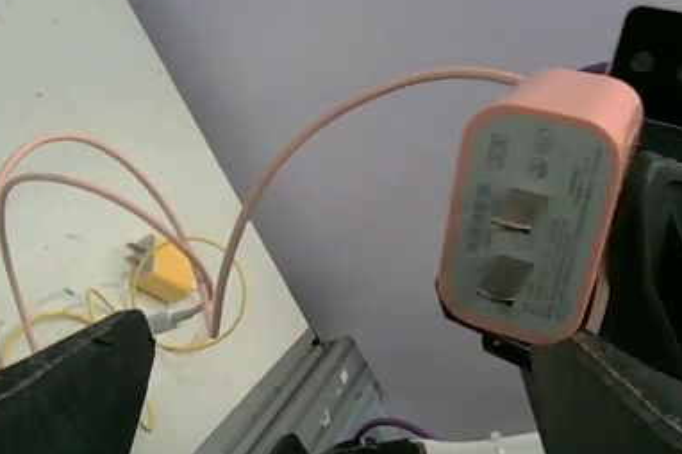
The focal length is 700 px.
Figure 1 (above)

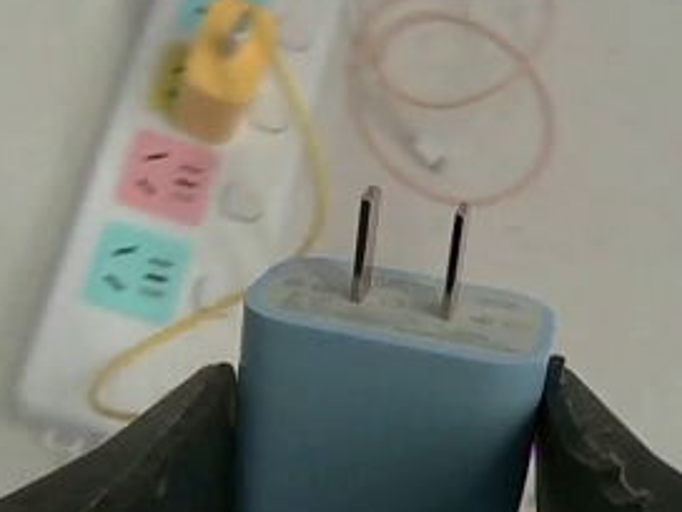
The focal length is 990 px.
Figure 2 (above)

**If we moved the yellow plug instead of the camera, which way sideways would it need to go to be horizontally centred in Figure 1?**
right

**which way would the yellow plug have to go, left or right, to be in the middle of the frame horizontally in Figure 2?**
right

